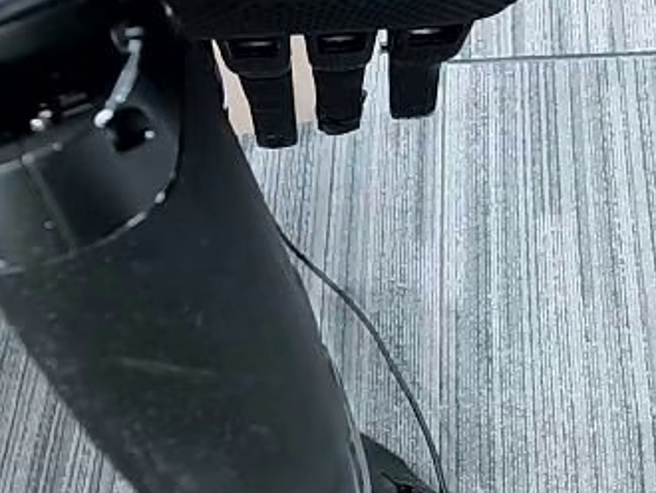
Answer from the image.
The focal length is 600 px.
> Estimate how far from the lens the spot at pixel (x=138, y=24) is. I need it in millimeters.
64 mm.
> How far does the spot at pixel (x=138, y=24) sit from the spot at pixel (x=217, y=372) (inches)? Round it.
2 in.
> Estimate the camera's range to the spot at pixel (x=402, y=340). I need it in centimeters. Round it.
61 cm.
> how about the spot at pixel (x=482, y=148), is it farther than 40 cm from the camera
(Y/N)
Y.
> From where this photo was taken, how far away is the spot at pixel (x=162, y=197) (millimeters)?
69 mm.
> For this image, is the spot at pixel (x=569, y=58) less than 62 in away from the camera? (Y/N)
Y.
